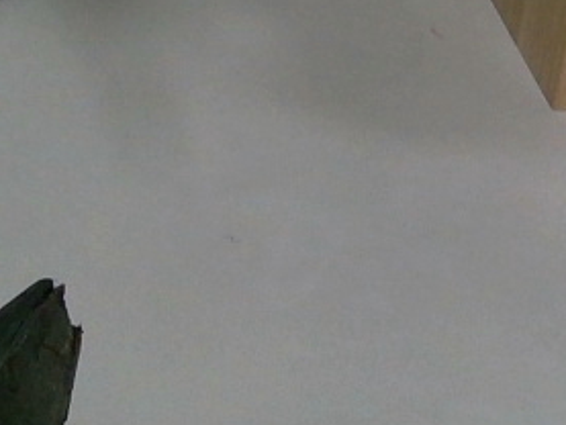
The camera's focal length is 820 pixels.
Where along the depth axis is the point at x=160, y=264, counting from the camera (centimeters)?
33.6 cm

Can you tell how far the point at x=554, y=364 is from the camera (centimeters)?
29.3 cm

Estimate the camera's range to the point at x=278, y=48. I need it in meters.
0.494 m

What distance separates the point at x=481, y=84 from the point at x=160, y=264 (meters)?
0.225 m

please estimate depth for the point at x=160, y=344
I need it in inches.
11.9 in

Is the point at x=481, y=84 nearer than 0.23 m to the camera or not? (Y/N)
N

